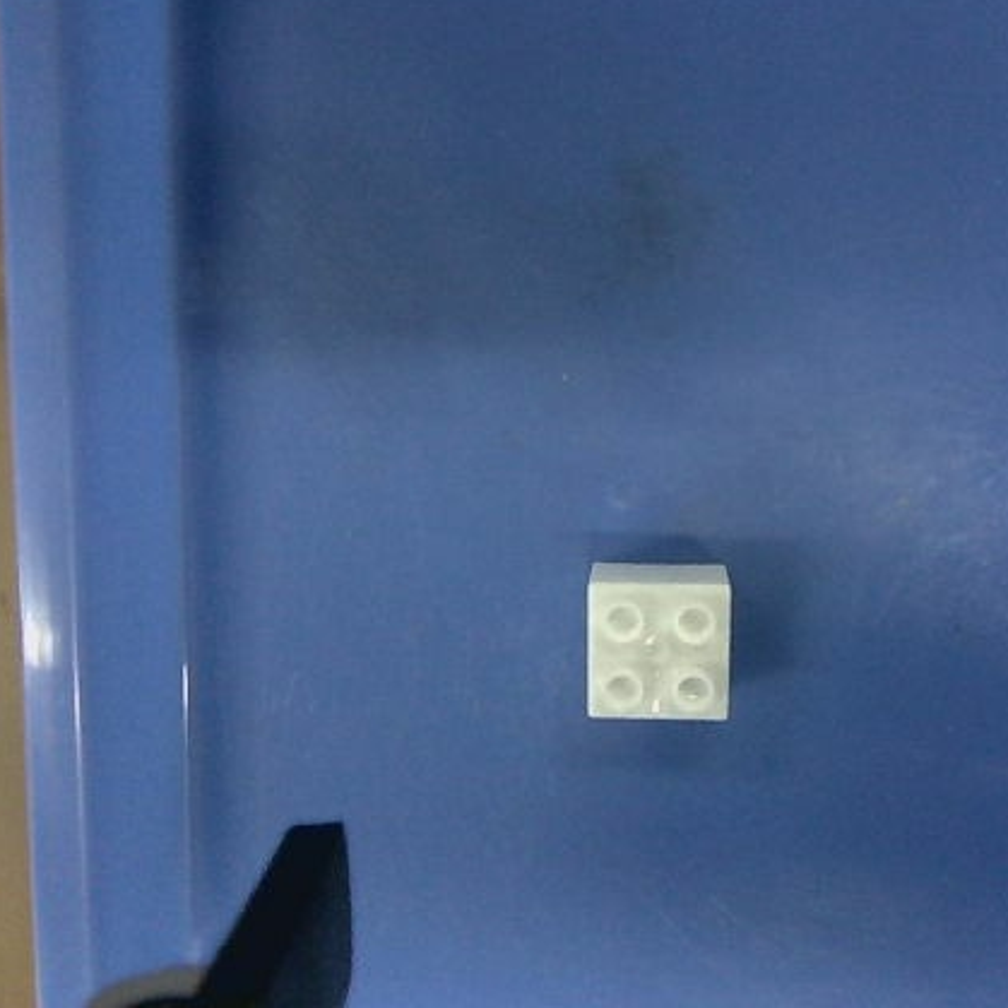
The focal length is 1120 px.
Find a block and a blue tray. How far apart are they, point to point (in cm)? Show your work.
Block: at (657, 617), depth ≈ 25.1 cm
Blue tray: at (496, 224), depth ≈ 26.0 cm
Gap across the image ≈ 9.7 cm
Depth gap = 26.0 − 25.1 = 0.9 cm
Total distance = √(gap across the image² + depth gap²) = √(9.7² + 0.9²) = 9.7 cm
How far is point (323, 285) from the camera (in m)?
0.26
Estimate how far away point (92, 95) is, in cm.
23.9
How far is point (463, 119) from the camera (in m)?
0.26
